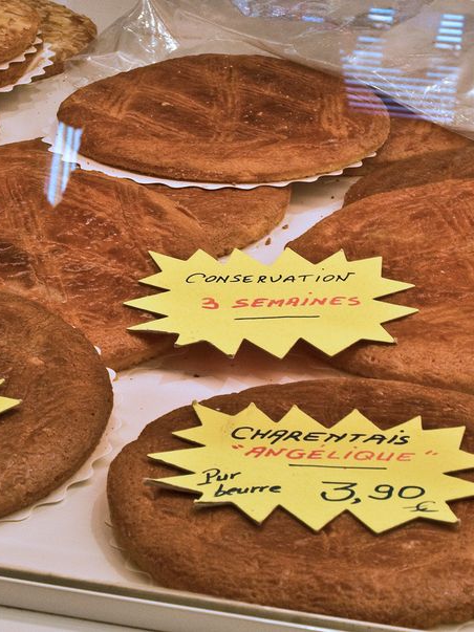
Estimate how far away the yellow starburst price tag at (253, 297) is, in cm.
70.3
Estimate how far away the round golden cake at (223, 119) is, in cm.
91.4
